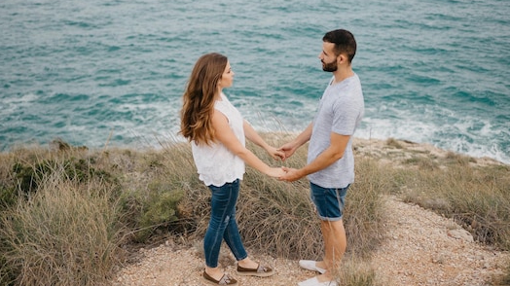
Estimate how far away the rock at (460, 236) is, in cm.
569.9
